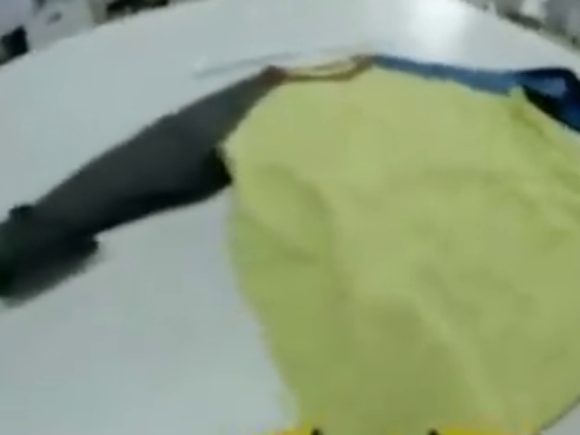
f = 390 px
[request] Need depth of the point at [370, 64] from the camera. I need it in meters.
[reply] 0.447 m
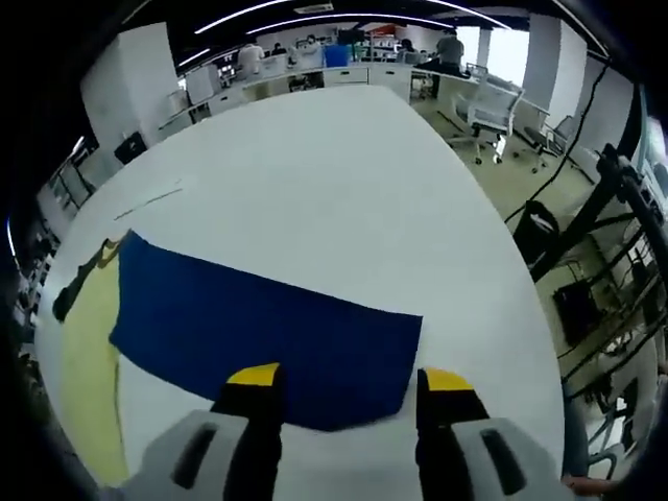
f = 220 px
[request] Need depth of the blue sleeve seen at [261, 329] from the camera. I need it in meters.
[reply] 0.150 m
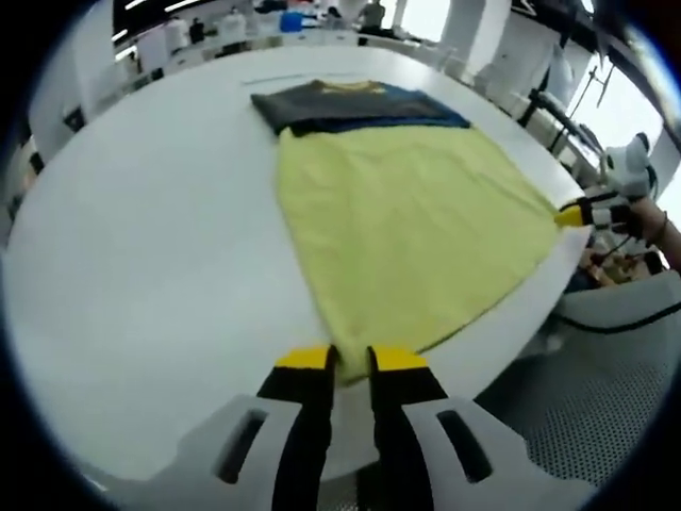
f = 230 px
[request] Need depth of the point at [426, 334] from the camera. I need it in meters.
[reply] 0.130 m
